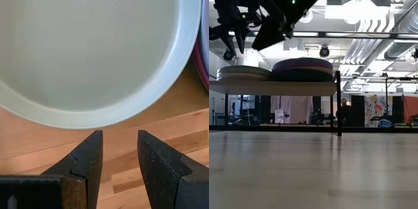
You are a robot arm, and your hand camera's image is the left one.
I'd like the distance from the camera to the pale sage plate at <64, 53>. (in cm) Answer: 16.2 centimetres
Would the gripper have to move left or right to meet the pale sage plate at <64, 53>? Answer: left
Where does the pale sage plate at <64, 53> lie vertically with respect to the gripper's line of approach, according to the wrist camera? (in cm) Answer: 4.3 centimetres up
